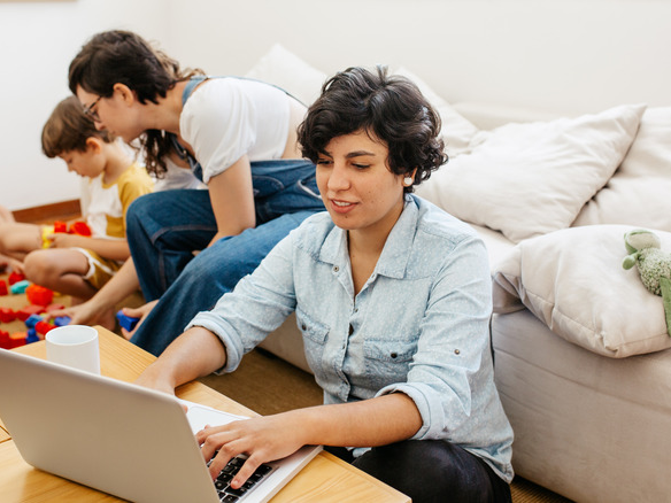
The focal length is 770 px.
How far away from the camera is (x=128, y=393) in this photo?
2.64 ft

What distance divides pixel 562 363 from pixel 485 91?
1444 millimetres

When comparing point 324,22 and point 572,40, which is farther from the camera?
point 324,22

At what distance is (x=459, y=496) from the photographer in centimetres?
114

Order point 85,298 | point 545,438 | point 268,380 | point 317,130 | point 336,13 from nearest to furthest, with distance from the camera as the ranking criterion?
point 317,130 → point 545,438 → point 268,380 → point 85,298 → point 336,13

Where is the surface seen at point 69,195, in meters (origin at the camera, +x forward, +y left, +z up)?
(3.87, 1.35, 0.28)

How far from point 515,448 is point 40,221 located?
2.83m

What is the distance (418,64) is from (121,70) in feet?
4.50

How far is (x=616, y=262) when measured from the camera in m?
1.47

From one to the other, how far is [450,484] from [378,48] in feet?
7.37

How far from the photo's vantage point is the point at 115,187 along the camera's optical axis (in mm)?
2506

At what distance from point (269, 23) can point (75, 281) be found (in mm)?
1671

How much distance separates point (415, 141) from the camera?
1200 mm

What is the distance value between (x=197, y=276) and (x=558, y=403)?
86cm

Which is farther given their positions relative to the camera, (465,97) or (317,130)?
(465,97)

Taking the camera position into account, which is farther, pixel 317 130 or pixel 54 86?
pixel 54 86

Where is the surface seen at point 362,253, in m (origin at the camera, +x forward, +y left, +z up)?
(1.33, -0.05, 0.00)

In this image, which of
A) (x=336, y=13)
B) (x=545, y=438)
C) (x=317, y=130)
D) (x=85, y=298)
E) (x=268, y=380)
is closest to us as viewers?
(x=317, y=130)

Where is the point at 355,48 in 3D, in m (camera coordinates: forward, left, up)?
(3.15, -0.08, 0.83)

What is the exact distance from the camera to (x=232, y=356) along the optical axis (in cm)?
129

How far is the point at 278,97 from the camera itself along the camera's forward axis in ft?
6.58

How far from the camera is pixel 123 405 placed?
824 mm

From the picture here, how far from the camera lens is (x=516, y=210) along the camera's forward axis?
2.00 metres
